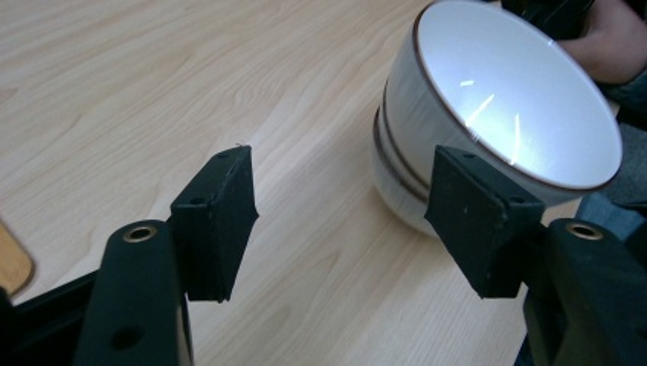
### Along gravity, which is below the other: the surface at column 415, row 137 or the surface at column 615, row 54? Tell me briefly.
The one that's lower is the surface at column 615, row 54.

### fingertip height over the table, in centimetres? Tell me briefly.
The tool tip's height over the table is 13 cm.

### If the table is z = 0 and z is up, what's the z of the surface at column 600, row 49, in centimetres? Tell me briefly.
Measured up from the table, the surface at column 600, row 49 is at 6 cm.

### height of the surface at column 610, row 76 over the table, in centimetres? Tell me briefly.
Relative to the table, the height of the surface at column 610, row 76 is 4 cm.

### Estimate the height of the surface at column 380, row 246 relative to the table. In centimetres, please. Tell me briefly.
The surface at column 380, row 246 is 0 cm above the table.

